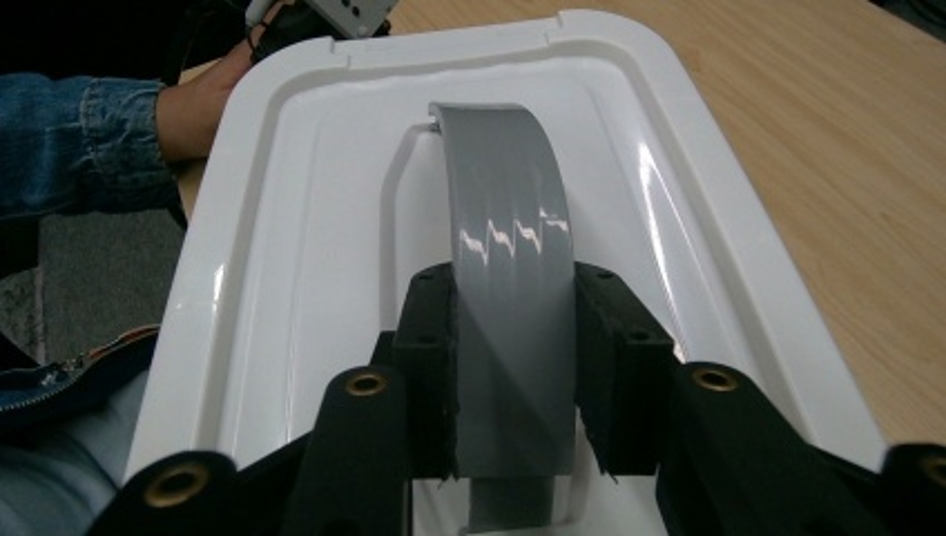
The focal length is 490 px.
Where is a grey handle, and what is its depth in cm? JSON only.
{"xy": [503, 190], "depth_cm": 11.3}
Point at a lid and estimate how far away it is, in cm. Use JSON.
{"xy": [311, 224], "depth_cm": 21.6}
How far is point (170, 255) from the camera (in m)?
1.084
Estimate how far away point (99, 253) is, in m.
1.100
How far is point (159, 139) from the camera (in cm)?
34.2
